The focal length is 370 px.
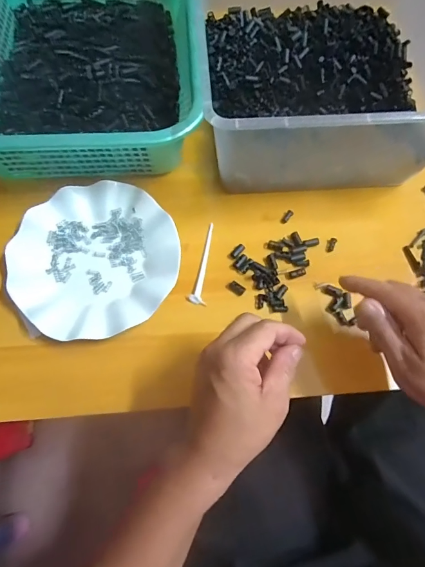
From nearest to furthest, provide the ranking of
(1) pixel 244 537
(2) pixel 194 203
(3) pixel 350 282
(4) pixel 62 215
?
1. (3) pixel 350 282
2. (1) pixel 244 537
3. (4) pixel 62 215
4. (2) pixel 194 203

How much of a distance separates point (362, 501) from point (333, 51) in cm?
56.5

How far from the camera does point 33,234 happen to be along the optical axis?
0.418 metres

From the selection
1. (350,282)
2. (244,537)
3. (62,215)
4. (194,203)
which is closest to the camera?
(350,282)

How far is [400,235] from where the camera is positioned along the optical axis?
0.453 m

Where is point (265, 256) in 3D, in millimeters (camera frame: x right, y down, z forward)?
(62, -31, 433)

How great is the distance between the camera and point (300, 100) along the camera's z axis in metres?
0.502

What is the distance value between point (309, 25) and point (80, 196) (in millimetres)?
379

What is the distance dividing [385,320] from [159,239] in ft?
0.819

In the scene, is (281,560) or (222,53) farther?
(222,53)

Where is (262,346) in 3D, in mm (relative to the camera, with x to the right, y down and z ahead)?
(39, 50, 288)

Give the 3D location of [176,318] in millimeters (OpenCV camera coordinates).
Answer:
(-40, 39, 407)

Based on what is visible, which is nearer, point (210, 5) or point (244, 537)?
point (244, 537)

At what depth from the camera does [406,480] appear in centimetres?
42.6

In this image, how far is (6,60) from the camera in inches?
20.30

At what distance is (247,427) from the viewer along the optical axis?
0.871 ft

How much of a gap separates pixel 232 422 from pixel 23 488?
714 millimetres

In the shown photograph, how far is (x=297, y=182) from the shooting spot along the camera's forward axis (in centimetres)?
46.9

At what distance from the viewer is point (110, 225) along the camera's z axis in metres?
0.438

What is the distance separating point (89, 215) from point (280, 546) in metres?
0.425

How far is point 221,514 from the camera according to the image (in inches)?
15.45

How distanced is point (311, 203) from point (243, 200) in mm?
86

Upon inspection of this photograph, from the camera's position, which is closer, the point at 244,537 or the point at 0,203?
the point at 244,537
